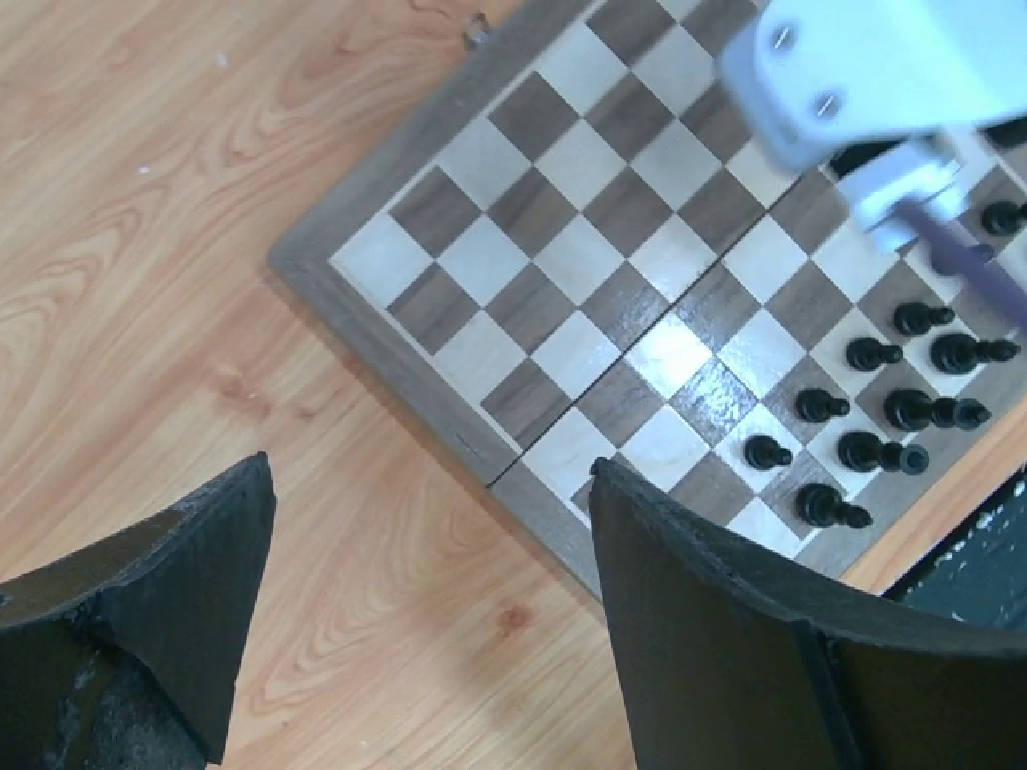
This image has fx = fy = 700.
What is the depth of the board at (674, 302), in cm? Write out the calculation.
Physical size ~ 28.1 cm
Edges: (459, 76), (886, 525)
Size in the image = sqrt((886 - 459)**2 + (525 - 76)**2) = 620 px
Depth = focal length * physical size / size in the image = 700 * 28.1 / 620 = 31.7 cm
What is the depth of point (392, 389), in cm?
31.4
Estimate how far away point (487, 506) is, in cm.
33.6
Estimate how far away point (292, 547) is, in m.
0.33
